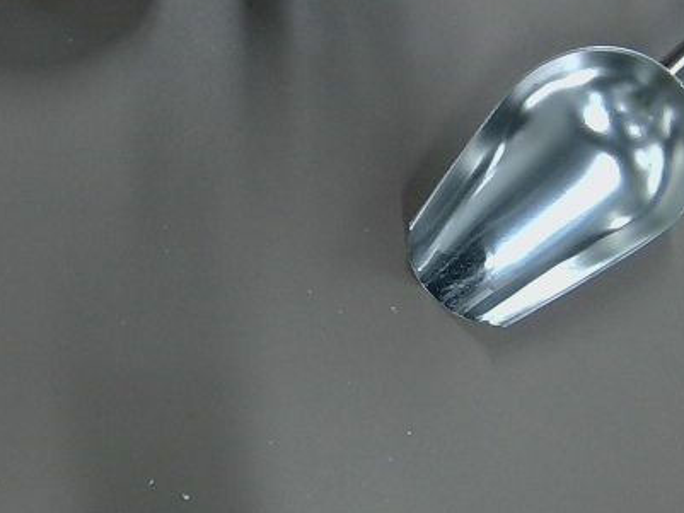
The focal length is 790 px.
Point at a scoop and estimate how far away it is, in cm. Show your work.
Location: (585, 164)
Opposite edges: (580, 50), (682, 212)
Size in the image = sqrt((682 - 580)^2 + (212 - 50)^2) = 191 px
Physical size ≈ 9.0 cm
Distance from the camera = focal length * physical size / size in the image = 790 * 9.0 / 191 = 37.2 cm
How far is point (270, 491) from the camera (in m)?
0.399
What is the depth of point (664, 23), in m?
0.410
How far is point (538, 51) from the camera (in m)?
0.412
